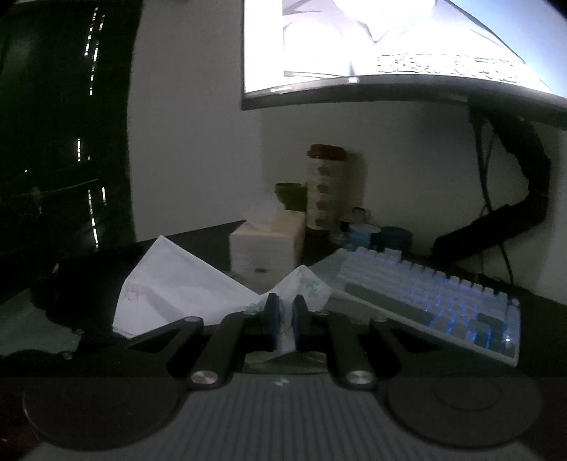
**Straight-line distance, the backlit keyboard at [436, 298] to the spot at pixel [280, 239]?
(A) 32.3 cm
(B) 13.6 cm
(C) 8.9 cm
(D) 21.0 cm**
(D)

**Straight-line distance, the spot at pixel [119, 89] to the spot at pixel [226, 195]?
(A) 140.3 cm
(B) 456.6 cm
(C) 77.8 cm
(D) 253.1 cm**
(C)

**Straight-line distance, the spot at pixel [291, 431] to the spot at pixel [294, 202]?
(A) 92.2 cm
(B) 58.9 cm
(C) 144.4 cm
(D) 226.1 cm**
(B)

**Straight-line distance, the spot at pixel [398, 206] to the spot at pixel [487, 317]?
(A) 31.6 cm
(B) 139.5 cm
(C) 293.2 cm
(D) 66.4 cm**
(A)

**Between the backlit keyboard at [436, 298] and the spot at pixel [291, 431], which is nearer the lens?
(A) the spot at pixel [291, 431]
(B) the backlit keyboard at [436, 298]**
(A)

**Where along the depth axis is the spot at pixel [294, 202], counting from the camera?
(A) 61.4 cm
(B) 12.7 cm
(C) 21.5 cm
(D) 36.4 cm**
(A)

